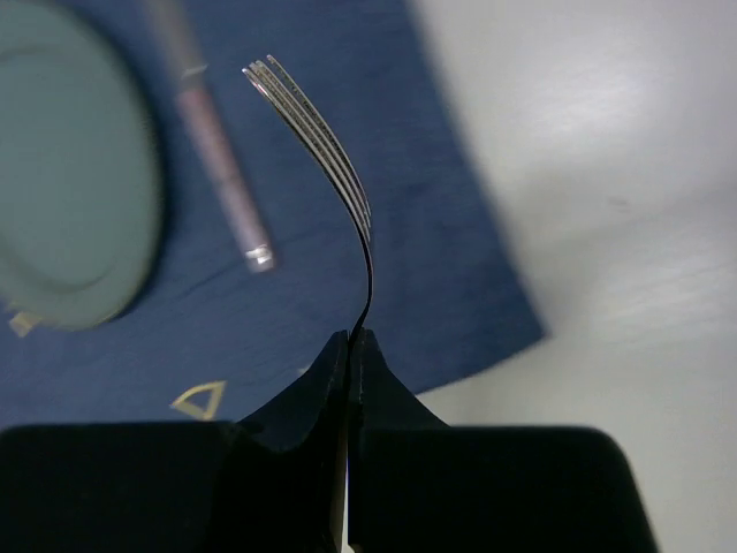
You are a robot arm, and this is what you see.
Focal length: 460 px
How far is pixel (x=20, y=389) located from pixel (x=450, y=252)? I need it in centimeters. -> About 40.2 cm apart.
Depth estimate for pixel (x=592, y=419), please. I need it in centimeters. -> Roughly 23.6 cm from the viewpoint.
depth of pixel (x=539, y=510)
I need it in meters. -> It's 0.030 m away.
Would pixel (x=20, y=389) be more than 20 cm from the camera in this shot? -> yes
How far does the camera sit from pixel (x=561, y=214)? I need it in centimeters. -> Maybe 21.7 cm.
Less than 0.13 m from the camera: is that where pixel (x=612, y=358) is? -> no
